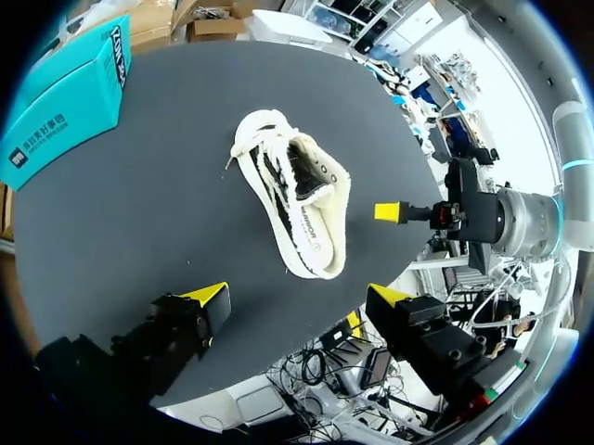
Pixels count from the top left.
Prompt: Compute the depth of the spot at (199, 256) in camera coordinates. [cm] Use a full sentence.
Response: Measured from the camera, the spot at (199, 256) is 22.3 centimetres away.

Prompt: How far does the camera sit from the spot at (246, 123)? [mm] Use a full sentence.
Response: The estimated depth of the spot at (246, 123) from the camera is 254 millimetres.

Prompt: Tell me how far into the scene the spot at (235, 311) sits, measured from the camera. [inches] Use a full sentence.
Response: In this image, the depth of the spot at (235, 311) is roughly 8.9 inches.

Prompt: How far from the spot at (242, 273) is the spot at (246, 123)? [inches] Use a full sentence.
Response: The direct distance between the spot at (246, 123) and the spot at (242, 273) works out to 8.2 inches.

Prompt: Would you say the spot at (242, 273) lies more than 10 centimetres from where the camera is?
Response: yes

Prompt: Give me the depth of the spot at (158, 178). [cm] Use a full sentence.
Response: Seen from the camera, the spot at (158, 178) lies at a depth of 21.8 centimetres.

